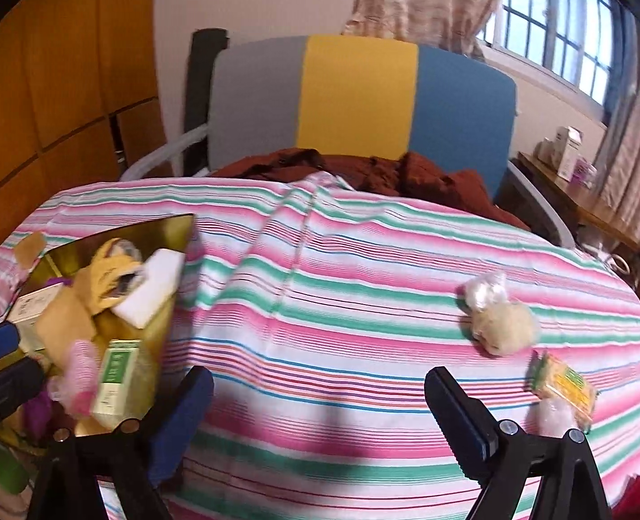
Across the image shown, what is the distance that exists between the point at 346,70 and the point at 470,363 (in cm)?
89.4

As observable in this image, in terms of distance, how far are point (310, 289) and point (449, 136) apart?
794 mm

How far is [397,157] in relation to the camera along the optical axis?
84.0 centimetres

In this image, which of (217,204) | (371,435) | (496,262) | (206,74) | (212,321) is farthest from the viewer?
(206,74)

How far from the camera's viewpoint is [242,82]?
828 millimetres

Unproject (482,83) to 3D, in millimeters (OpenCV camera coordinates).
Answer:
(537, -612, 668)

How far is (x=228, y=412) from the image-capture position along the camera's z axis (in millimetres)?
169

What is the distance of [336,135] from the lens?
2.791 feet

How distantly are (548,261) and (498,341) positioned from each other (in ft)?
0.857

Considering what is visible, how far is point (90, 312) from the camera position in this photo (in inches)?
8.29

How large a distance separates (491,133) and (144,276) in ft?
3.309

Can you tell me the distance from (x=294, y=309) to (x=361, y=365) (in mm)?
80

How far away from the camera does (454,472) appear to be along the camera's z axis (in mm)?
138

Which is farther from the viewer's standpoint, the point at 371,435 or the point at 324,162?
the point at 324,162

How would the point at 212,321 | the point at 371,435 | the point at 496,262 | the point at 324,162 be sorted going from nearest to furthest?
the point at 371,435 < the point at 212,321 < the point at 496,262 < the point at 324,162

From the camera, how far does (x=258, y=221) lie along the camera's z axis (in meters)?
0.371

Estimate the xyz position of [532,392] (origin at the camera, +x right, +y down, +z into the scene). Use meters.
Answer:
(0.209, 0.121, 0.184)

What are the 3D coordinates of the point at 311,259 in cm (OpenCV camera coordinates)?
(-1.0, -0.1, 30.5)

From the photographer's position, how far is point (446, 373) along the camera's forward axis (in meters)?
0.091

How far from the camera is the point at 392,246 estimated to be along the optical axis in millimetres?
338

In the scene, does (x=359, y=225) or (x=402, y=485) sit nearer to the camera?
(x=402, y=485)

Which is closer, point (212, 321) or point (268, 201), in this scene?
point (212, 321)

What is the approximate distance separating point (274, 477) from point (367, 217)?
12.86 inches
